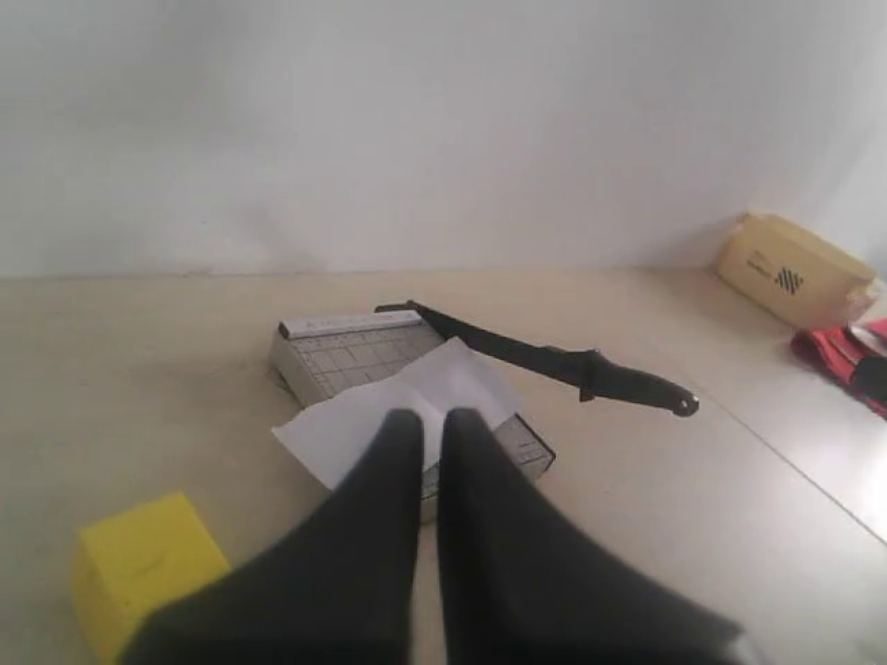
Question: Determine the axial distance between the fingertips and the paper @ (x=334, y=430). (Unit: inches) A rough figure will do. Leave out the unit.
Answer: 14

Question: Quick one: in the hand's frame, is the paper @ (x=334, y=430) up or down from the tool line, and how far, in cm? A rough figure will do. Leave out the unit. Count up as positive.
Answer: -22

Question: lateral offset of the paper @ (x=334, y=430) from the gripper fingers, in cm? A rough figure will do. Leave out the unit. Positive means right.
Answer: -7

